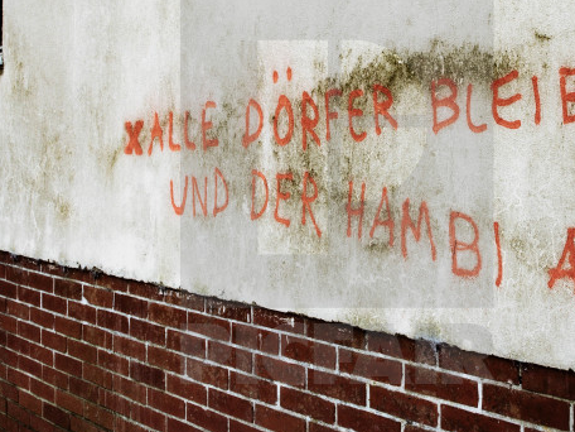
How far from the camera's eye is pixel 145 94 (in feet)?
8.99

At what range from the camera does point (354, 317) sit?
2116 millimetres

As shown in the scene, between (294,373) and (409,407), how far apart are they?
0.43m

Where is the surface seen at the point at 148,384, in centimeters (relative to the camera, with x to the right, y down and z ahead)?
(-54, 64, 294)

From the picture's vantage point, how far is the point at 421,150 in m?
1.92

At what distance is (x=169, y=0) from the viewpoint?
8.53ft

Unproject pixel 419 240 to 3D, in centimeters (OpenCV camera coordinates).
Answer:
(37, 6, 195)

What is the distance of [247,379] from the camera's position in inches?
98.9

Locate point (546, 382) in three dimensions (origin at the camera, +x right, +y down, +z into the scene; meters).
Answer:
(0.63, 0.40, 1.75)

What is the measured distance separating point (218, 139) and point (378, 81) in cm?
70

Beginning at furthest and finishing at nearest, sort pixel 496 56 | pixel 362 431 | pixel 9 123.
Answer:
pixel 9 123
pixel 362 431
pixel 496 56

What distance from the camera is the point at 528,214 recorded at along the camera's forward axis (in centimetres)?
171

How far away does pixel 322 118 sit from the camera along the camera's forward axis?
2151 millimetres

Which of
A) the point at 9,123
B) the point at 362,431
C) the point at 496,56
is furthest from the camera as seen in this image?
the point at 9,123

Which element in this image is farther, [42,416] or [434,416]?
[42,416]

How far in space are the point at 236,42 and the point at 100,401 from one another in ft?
5.58

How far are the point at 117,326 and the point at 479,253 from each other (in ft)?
5.68

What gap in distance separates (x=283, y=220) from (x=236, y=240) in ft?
0.78

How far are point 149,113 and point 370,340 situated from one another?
125cm

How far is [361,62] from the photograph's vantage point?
6.68 ft

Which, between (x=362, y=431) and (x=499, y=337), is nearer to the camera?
(x=499, y=337)

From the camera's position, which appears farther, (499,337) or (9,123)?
(9,123)

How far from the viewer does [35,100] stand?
3.33 meters
